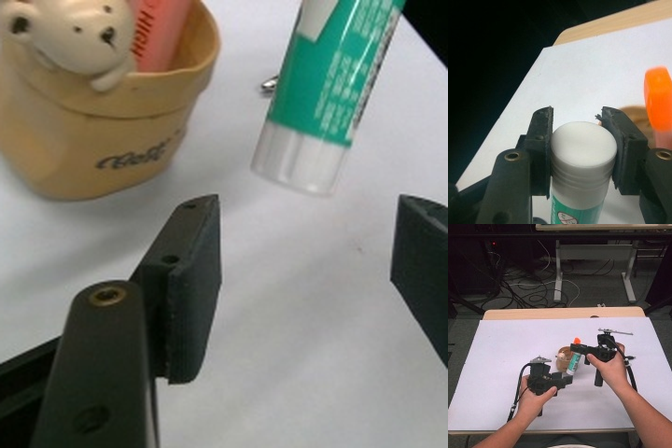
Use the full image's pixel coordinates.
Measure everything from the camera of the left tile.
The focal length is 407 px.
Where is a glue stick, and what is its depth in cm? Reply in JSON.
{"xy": [331, 88], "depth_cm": 9.9}
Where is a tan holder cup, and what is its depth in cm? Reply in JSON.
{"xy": [85, 120], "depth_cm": 14.3}
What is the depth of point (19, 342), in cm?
15.2
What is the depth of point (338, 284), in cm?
23.5
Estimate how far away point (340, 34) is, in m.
0.10
